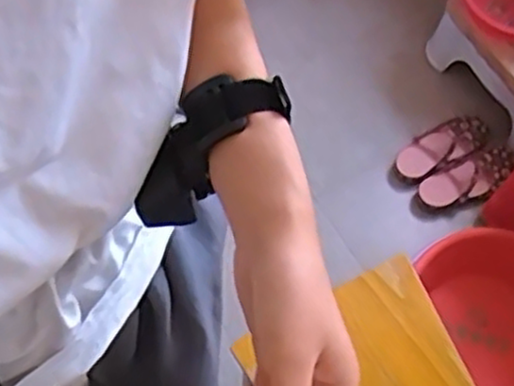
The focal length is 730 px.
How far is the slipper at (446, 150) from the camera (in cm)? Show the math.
Opposite edges: (394, 172), (485, 123)
True size across the line of sight ≈ 22.2 cm
Apparent size = √((485 - 394)² + (172 - 123)²) = 103 px
Depth = focal length × true size / apparent size = 730 × 22.2 / 103 = 157.3 cm
